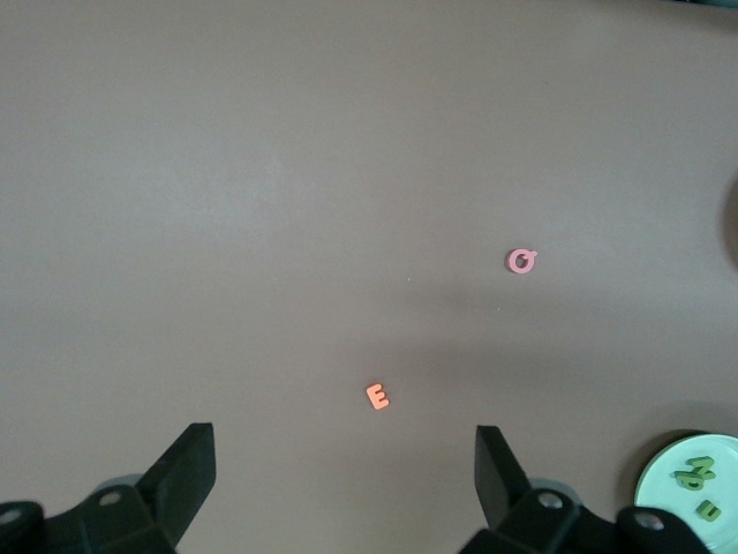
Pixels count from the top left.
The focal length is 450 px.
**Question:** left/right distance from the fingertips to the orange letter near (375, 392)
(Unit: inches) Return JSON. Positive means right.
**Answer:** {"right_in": 0.5}

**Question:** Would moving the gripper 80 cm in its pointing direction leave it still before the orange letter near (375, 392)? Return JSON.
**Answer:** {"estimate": false}

